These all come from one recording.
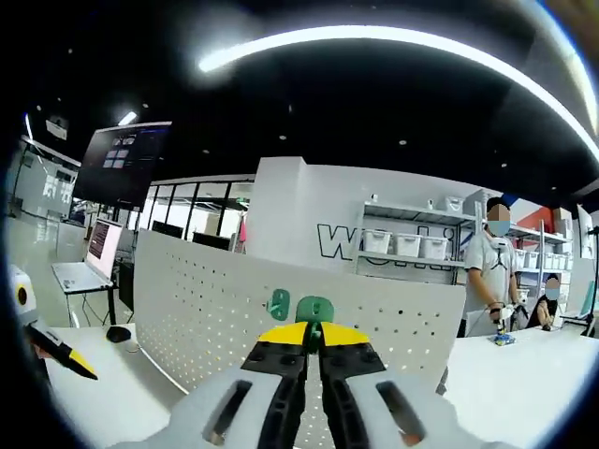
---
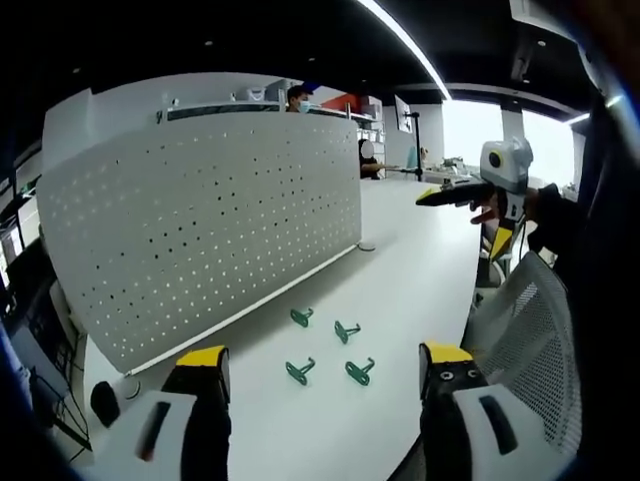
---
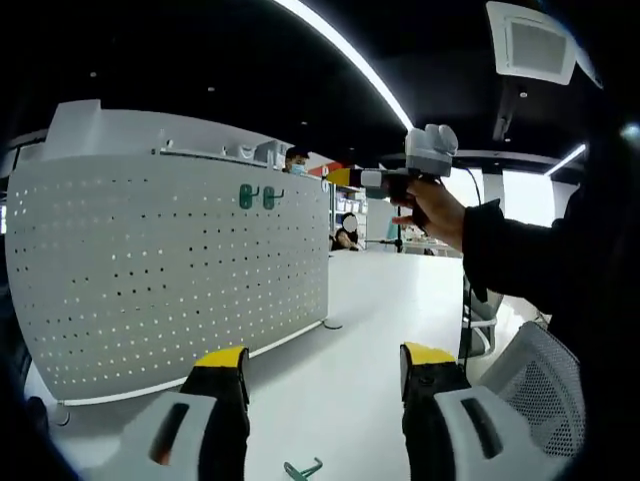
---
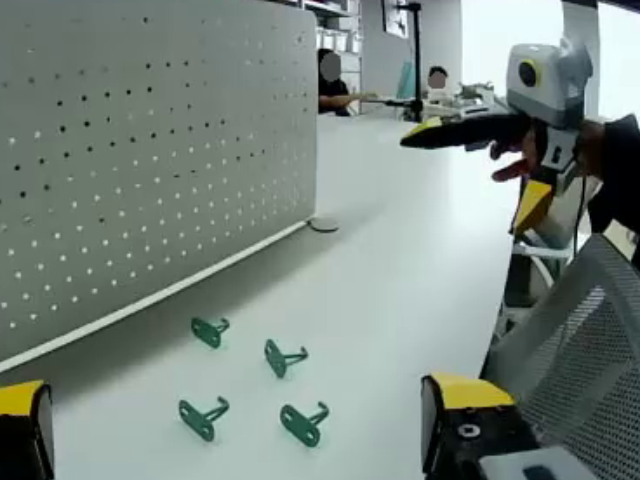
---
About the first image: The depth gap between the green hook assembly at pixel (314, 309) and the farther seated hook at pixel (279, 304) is 12.4 centimeters.
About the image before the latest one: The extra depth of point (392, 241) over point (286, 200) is 171.6 centimeters.
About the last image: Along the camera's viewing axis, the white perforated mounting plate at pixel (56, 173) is 27.3 centimeters out.
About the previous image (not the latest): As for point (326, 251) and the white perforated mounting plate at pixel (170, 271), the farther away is point (326, 251).
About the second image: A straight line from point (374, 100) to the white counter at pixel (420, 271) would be 508.3 centimeters long.
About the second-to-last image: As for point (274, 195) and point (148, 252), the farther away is point (274, 195).
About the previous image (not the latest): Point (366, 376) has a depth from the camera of 32.7 centimeters.
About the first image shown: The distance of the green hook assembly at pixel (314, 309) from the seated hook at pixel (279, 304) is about 14.0 centimeters.
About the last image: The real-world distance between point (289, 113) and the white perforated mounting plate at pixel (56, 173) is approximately 35.9 centimeters.
